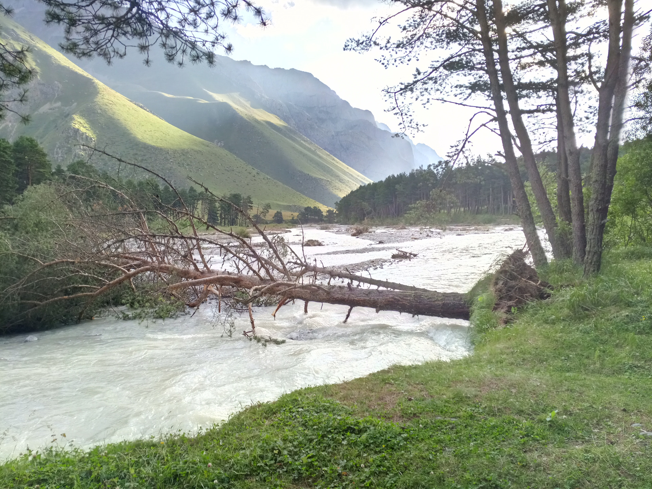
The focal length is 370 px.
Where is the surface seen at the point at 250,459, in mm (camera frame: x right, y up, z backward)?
(-698, -1982, -3377)

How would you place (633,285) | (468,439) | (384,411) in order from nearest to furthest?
(468,439), (384,411), (633,285)

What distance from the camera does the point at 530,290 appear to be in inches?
340

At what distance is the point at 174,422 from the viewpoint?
5066mm

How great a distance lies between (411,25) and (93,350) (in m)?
11.9

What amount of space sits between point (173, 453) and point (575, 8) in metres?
13.4

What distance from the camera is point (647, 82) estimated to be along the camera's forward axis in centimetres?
906

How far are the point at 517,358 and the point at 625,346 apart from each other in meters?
1.55

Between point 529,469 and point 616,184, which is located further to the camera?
point 616,184

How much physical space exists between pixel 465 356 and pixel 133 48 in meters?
7.96

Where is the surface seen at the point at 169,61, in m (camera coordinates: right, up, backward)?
(-2.61, 3.04, -6.11)

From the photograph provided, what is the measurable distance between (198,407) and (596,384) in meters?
5.43

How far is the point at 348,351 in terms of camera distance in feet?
26.3

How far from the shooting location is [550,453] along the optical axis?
10.4ft

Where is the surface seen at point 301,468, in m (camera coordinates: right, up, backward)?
(-0.22, -1.99, -3.26)

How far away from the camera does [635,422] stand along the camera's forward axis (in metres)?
3.55

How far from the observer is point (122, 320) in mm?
11289

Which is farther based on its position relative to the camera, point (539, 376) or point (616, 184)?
point (616, 184)

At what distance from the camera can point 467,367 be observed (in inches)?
233

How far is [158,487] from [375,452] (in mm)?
1903

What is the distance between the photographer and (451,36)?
10.7 metres

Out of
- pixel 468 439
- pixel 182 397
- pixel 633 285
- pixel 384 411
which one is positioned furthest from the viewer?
pixel 633 285

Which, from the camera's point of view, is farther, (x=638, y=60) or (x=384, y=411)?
(x=638, y=60)
